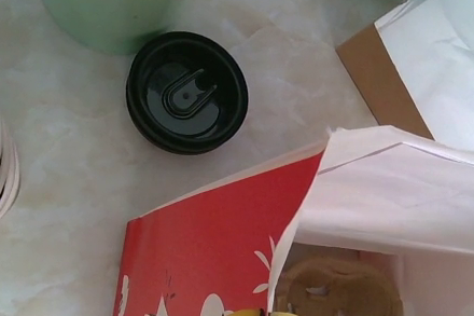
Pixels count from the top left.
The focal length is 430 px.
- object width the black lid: 88 millimetres
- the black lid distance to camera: 326 millimetres
